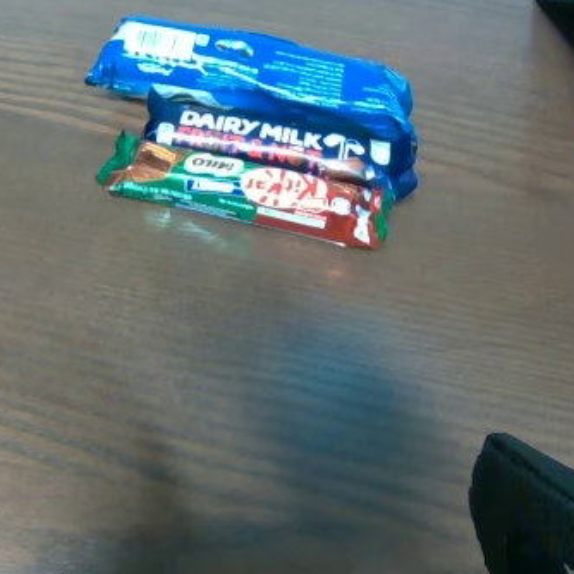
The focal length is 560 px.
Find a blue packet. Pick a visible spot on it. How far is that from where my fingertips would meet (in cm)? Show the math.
Where the fingertips would meet: at (206, 463), depth ≈ 9.5 cm
Blue packet: at (220, 61), depth ≈ 29.1 cm
Forward = object depth - fingertip depth = 29.1 - 9.5 = 19.6 cm
Right of the fingertips ≈ 0.5 cm
Down from the fingertips ≈ -14.0 cm
Straight-line distance = √(forward² + right² + down²) = √(19.6² + 0.5² + (-14.0)²) = 24.1 cm
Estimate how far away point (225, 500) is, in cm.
19.7
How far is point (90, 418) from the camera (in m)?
0.21
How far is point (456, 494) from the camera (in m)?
0.20
